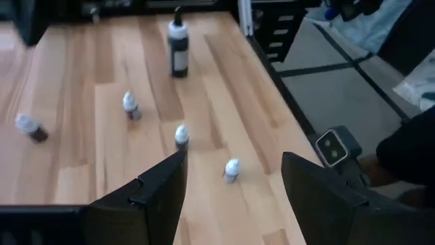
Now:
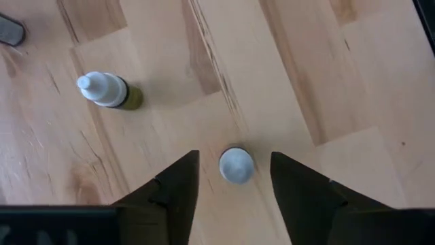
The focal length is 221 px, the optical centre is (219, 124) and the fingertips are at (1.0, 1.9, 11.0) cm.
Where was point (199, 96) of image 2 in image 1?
[213, 149]
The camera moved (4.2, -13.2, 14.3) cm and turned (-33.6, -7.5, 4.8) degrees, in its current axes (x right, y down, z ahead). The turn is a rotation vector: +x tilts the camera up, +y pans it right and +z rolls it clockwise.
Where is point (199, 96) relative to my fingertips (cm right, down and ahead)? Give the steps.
Same point in image 1: (213, 149)
Lens distortion: small
With the camera's turn undone = (213, 149) rotated by (33.6, 7.5, -4.8) degrees = (240, 10)
Shift in y = 10 - 96 = -86 px
Pixels from centre = 10 - 124 = -114 px
Depth = (focal length * move down - pixels from centre * move ahead) / shift = (221 * (-13.2) - (-114) * 14.3) / (-86) = (-2917.2 - (-1630.2)) / (-86) = -1287 / (-86) = 15.0 cm
Right of the camera = (x - centre x) * depth / focal length = (199 - 219) * 15.0 / 221 = -1.4 cm
Down from the camera = (y - centre y) * depth / focal length = (96 - 124) * 15.0 / 221 = -1.9 cm
Offset = (right, down, depth) - fingertips = (-1.4, -1.9, 15.0) - (1.0, 1.9, 11.0) = (-2.4, -3.8, 4.0) cm
If I closed now, would that point be between the fingertips? no
